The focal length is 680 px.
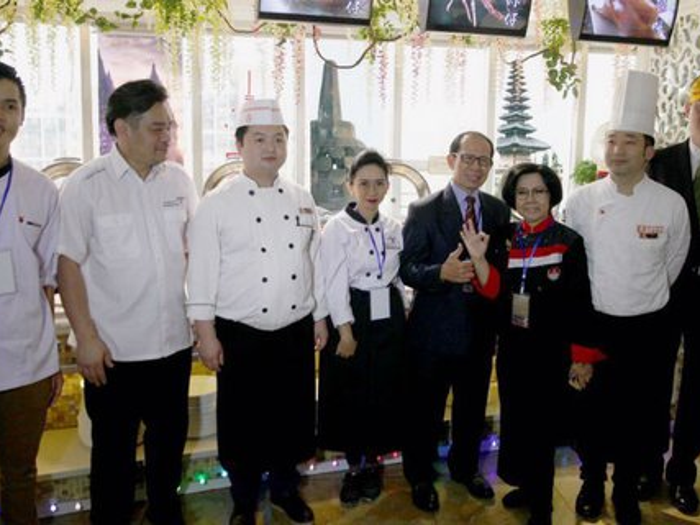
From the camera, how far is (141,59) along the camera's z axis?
4775mm

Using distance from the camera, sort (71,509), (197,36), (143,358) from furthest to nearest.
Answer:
(197,36), (71,509), (143,358)

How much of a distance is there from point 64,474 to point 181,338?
37.4 inches

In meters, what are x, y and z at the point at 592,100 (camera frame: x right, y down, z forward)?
(2.08, -1.38, 5.78)

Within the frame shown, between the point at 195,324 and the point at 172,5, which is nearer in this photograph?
the point at 195,324

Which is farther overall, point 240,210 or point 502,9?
point 502,9

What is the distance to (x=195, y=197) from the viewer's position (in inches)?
106

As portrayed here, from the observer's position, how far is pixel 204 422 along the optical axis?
10.7 ft

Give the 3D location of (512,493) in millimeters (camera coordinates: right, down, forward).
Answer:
(721, 1023, 3013)

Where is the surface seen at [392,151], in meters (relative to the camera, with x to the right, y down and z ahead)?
(0.34, -0.87, 5.37)

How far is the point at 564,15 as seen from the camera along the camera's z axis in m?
4.14

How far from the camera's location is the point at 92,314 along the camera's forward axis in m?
2.45

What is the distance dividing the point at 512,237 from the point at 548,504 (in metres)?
1.09

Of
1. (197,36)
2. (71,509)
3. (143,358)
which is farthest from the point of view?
(197,36)

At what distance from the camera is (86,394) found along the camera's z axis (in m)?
2.53

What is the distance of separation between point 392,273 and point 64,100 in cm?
303

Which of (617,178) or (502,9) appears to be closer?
(617,178)

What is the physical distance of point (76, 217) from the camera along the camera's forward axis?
237 cm

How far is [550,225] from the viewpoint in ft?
8.84

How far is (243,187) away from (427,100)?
3051 millimetres

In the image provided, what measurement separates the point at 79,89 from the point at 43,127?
1.19 feet

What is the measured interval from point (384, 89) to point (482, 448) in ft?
9.12

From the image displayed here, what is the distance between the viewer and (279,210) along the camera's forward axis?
2619mm
